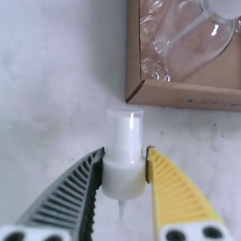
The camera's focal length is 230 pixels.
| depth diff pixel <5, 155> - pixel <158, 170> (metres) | 0.08 |
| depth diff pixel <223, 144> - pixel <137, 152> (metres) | 0.13 |
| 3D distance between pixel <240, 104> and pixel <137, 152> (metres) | 0.16 |
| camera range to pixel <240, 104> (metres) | 0.23 |
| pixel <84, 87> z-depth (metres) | 0.23 |
